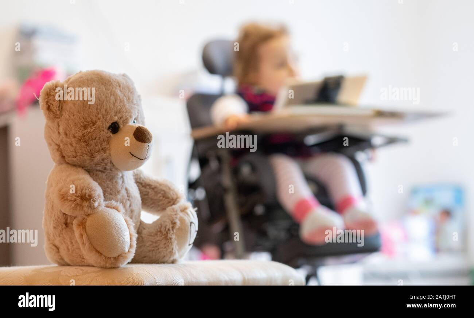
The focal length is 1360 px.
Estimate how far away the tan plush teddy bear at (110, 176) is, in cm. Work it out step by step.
Opposite edges: (115, 74), (115, 268)
Actual size ≈ 21.9 cm
Size in the image = 268 - 74 = 194 px
Distance from the camera = focal length · actual size / size in the image = 1360 · 21.9 / 194 = 153.5 cm
